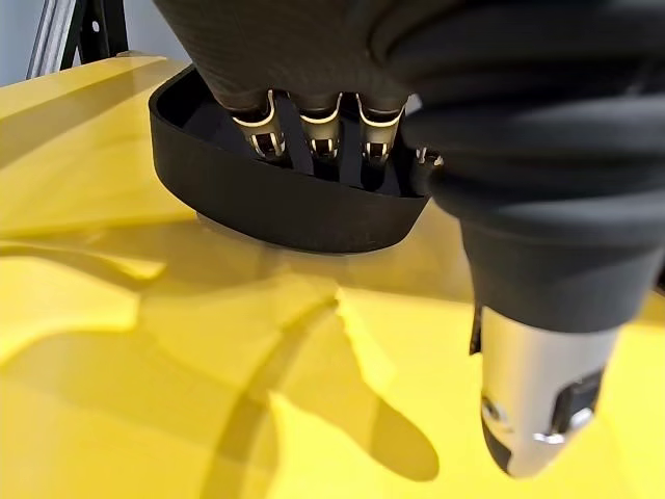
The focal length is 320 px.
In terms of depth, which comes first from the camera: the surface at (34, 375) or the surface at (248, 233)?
the surface at (34, 375)
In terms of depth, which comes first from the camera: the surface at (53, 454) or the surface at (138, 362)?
the surface at (53, 454)
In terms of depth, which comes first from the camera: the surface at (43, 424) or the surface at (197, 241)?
the surface at (43, 424)
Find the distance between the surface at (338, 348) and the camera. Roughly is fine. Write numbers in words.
one hundred thirty-one millimetres
